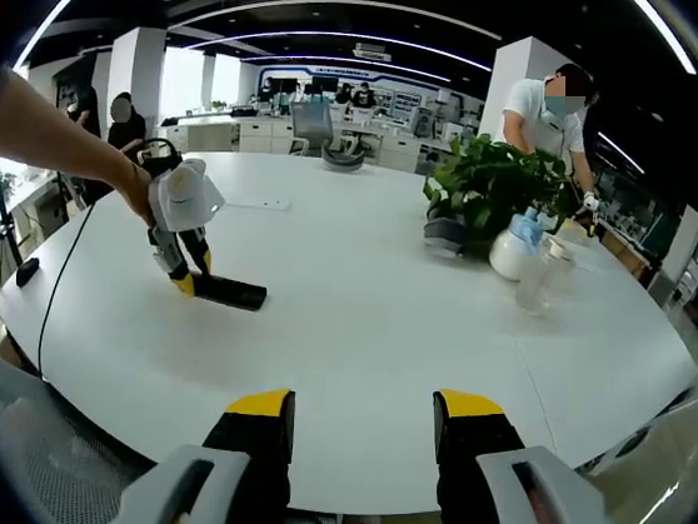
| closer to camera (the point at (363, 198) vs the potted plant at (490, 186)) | the potted plant at (490, 186) |
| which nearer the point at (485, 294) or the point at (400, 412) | the point at (400, 412) |
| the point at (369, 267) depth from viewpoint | 46.8 cm |
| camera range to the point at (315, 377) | 27.4 cm |
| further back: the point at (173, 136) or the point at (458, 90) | the point at (458, 90) |
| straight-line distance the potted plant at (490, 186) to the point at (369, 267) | 30.0 cm |
